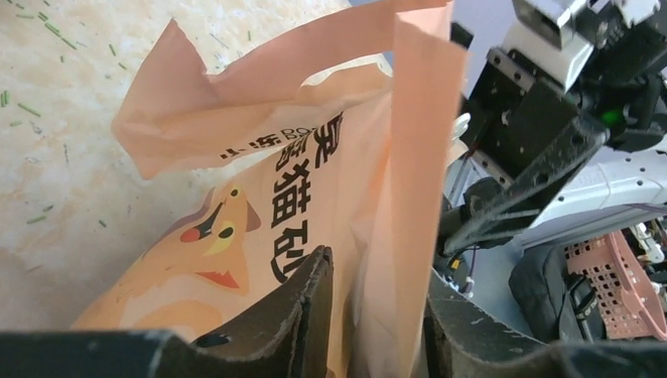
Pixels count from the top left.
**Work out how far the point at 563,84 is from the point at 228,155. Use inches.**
Around 8.9 inches, point to point.

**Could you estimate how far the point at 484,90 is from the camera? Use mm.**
335 millimetres, roughly.

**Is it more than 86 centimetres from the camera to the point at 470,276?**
No

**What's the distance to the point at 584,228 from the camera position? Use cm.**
85.9 centimetres or so.

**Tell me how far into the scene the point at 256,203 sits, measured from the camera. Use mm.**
I'd say 226 millimetres.

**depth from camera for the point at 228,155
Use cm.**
About 25.4 centimetres.

